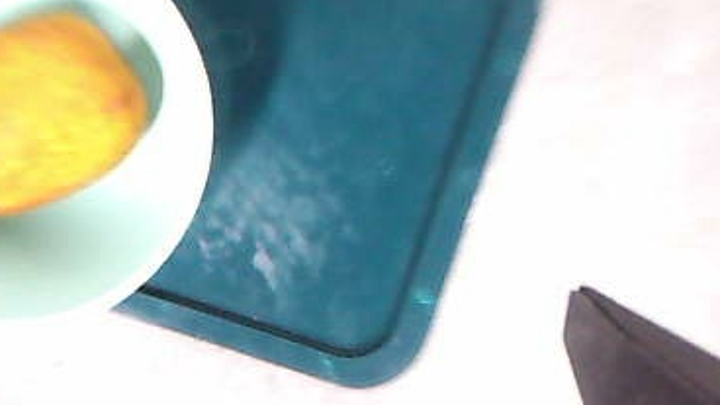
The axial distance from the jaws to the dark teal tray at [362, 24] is 18 cm.
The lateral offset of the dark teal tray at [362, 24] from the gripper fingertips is 4 cm right.
